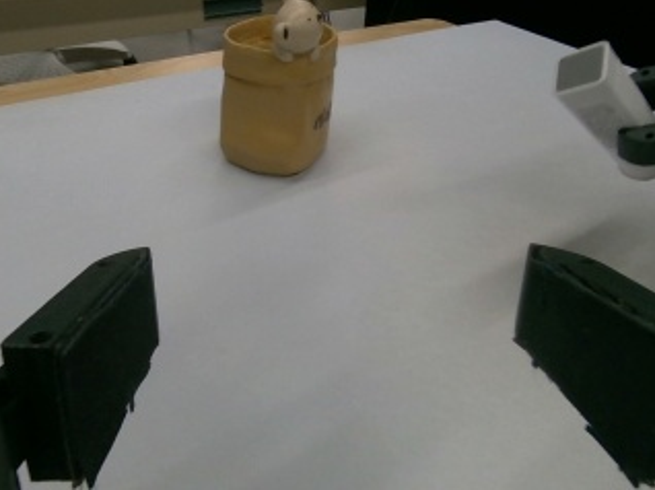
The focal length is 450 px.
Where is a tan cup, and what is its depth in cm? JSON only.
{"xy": [277, 93], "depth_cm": 25.6}
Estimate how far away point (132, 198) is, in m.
0.268
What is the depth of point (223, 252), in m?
0.237
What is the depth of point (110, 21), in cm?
128.0
